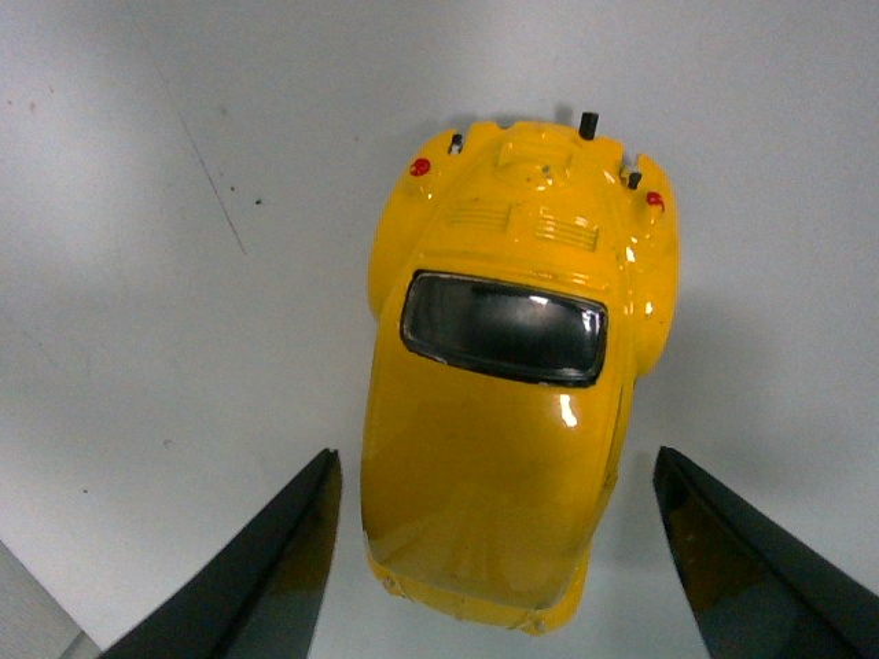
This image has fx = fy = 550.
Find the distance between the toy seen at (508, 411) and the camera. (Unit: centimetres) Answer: Somewhere near 7.2 centimetres.
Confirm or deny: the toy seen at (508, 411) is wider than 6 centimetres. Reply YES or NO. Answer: NO.
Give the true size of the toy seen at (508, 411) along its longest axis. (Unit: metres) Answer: Around 0.082 metres long.
